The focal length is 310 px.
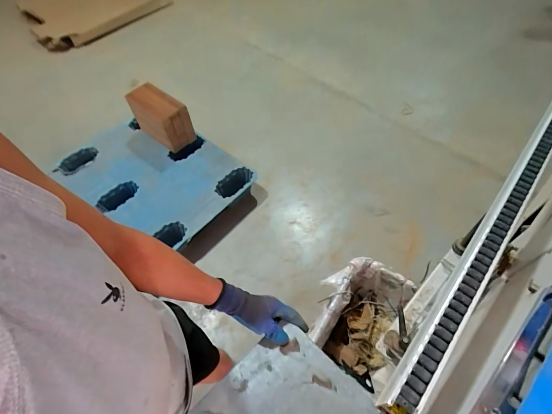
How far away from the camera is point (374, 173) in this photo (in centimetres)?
182.0

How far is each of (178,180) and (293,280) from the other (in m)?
0.872

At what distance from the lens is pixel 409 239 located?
163.8 centimetres

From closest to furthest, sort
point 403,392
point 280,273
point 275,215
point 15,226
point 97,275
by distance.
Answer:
point 15,226, point 97,275, point 403,392, point 280,273, point 275,215

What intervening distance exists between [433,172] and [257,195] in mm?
1006

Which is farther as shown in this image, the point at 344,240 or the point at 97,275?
the point at 344,240

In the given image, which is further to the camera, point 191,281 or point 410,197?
point 410,197

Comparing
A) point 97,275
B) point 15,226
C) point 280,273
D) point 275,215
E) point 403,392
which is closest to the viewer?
point 15,226

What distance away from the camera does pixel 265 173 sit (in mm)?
1839

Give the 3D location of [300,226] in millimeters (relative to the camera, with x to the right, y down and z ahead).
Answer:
(128, 102, 1656)

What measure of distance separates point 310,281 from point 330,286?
282mm

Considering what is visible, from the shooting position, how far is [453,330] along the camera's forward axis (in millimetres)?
481

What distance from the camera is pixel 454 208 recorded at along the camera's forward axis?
1683 mm

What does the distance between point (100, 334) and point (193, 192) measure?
1562 mm

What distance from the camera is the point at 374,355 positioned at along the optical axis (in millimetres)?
1184

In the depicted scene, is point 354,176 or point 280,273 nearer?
point 280,273

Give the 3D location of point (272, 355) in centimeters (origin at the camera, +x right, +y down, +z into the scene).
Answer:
(-0.6, 27.6, 57.6)

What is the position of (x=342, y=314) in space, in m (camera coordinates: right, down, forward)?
(0.264, 0.425, 1.227)

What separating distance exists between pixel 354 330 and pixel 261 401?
80.8cm

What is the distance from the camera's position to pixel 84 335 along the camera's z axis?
9.78 inches

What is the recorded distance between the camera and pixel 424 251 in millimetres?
1591

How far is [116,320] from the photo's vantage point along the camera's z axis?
0.296 metres

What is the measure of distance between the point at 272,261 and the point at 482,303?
919 millimetres
